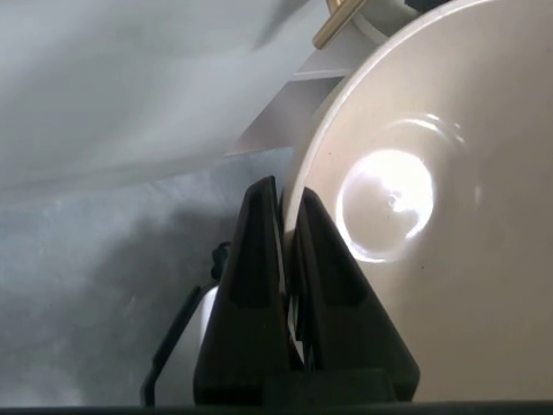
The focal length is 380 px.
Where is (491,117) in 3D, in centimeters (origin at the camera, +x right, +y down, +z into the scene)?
(8.5, -3.6, 15.2)

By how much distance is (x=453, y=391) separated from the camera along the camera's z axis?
144mm

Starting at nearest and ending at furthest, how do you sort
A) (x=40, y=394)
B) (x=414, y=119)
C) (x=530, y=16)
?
(x=530, y=16), (x=414, y=119), (x=40, y=394)

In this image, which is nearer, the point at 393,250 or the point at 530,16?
the point at 530,16

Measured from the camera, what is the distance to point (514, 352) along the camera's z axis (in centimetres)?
14.9

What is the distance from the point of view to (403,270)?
170mm

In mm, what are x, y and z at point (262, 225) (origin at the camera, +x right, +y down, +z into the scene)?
(-4, 4, 94)

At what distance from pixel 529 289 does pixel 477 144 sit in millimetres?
63

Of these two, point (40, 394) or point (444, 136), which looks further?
point (40, 394)

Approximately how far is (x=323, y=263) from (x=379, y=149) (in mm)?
86

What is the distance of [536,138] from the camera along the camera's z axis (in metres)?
0.150

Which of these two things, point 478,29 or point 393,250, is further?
point 393,250

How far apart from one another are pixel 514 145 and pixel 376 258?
72 millimetres

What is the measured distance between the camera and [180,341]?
0.510m

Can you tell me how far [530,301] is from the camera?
0.154 meters

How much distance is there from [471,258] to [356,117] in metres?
0.085

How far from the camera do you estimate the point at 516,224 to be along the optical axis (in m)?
0.161

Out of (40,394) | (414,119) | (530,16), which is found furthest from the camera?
(40,394)

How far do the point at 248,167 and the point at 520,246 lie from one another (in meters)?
0.697

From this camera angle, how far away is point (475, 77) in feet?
0.455

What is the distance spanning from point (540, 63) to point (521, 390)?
116 mm

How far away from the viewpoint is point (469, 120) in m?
0.155

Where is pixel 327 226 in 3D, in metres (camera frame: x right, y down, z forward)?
(0.013, 0.005, 0.093)
